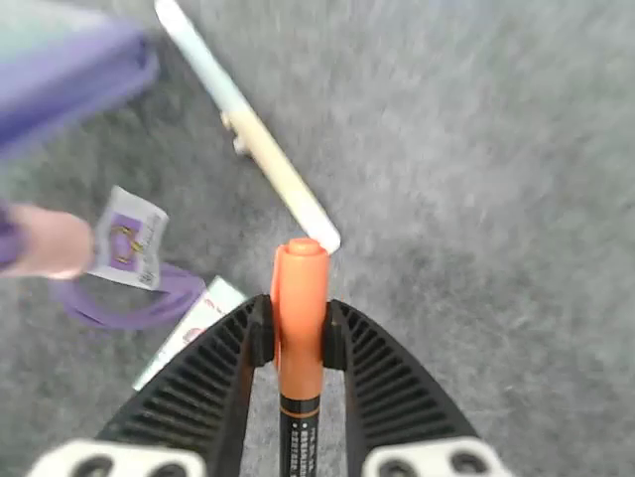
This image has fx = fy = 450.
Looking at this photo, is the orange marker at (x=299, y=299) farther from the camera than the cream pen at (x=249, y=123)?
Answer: no
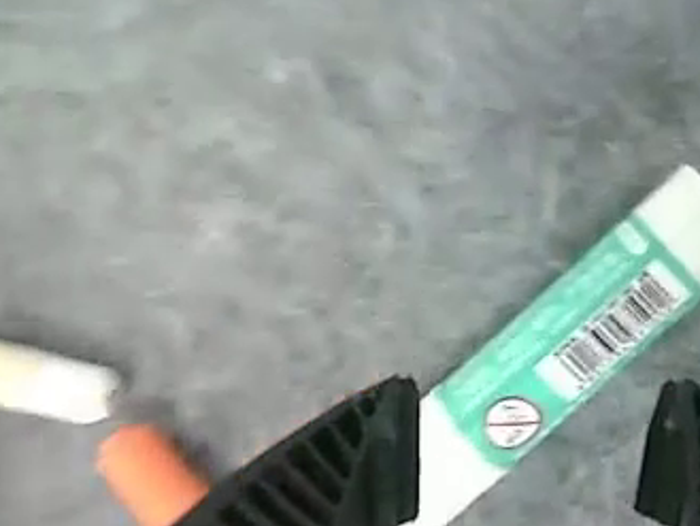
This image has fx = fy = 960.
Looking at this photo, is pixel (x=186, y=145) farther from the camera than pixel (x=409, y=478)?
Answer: yes
